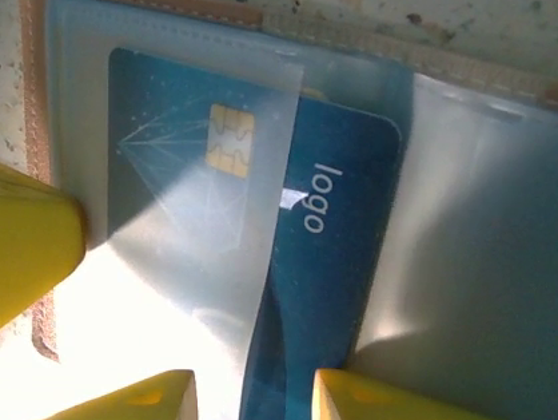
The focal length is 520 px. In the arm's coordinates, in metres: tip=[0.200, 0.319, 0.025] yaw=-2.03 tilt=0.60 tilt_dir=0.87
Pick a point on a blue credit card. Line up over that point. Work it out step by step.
Blue credit card: at (345, 150)
Going straight down, the gripper lands at: (272, 379)
Offset right in the image: about 0.012 m
Offset up in the image: about 0.045 m
Image right, in the arm's axes = (cos(yaw), sin(yaw)) = (cos(-2.03), sin(-2.03)) = (-0.443, -0.896)
Image up, in the arm's axes = (-sin(yaw), cos(yaw)) = (0.896, -0.443)
Move = offset right * image right + offset up * image up = 0.012 * (-0.443, -0.896) + 0.045 * (0.896, -0.443) = (0.035, -0.031) m
Goal = tip + move = (0.200, 0.319) + (0.035, -0.031) = (0.235, 0.288) m
Length of the move = sqrt(0.035^2 + (-0.031)^2) = 0.047 m
Lined up before moving (within 0.02 m)? 0.047 >= 0.02, so no
